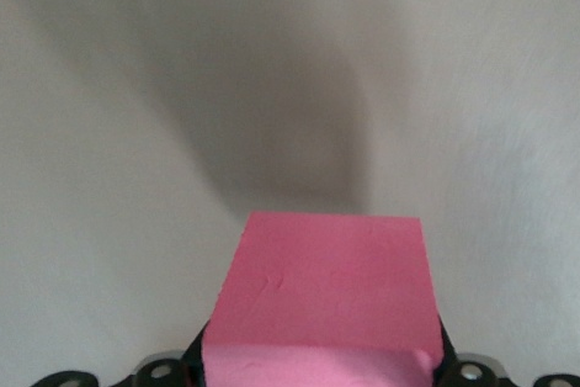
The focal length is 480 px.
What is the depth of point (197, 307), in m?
0.256
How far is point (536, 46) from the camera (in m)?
0.191
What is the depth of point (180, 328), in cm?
26.3
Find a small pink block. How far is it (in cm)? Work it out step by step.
Pixel: (322, 339)
Opposite edges: (205, 332), (440, 332)
Apparent size = 440 − 205 = 235 px
Physical size ≈ 5.6 cm
Distance = focal length × physical size / apparent size = 480 × 5.6 / 235 = 11.4 cm
